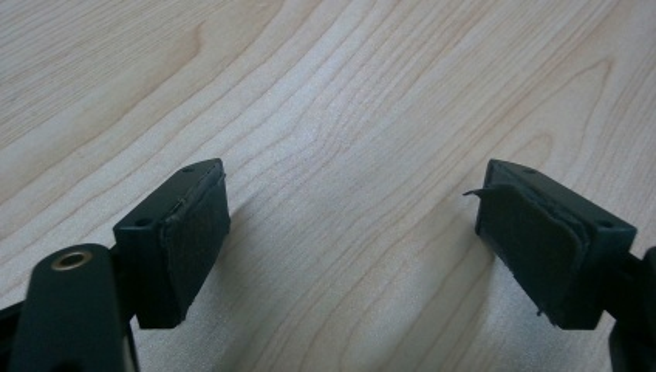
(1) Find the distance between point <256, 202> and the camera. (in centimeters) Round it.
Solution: Approximately 11 cm.
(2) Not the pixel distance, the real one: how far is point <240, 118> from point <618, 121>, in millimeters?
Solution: 141 mm or so.
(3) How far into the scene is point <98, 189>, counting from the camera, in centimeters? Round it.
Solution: I'd say 11 cm.
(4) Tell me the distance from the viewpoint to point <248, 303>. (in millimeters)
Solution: 96 mm, roughly.
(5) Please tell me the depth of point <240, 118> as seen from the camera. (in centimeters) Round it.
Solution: Point <240, 118> sits about 12 cm away.
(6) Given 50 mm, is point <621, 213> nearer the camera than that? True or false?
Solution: false
